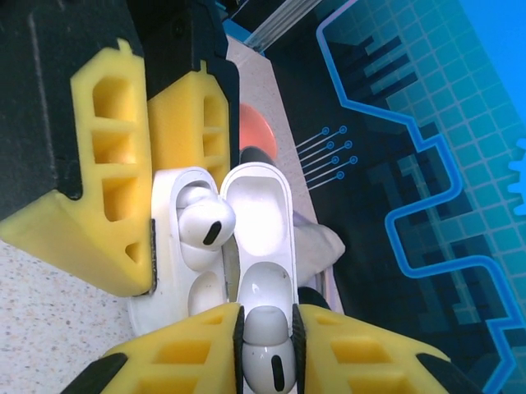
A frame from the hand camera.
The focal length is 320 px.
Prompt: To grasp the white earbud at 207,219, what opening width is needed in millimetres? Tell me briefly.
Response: Maybe 14 mm.

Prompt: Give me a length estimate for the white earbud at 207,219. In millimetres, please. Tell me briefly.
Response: 22 mm end to end.

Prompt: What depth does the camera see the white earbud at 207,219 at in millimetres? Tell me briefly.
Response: Looks like 82 mm.

